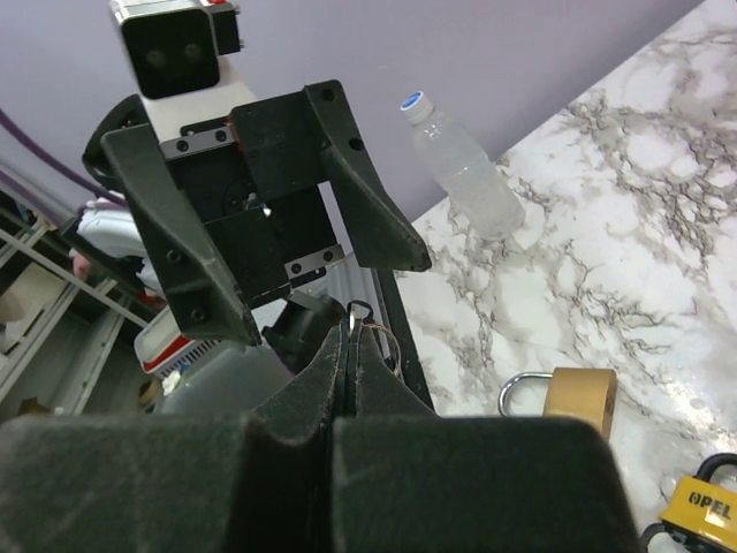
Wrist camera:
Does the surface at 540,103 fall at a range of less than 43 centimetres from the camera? No
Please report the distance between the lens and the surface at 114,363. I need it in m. 2.747 metres
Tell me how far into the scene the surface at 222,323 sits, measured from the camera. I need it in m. 0.197 metres
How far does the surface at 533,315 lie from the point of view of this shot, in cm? 47.5 centimetres
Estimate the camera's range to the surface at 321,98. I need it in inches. 8.9 inches
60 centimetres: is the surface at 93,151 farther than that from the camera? No
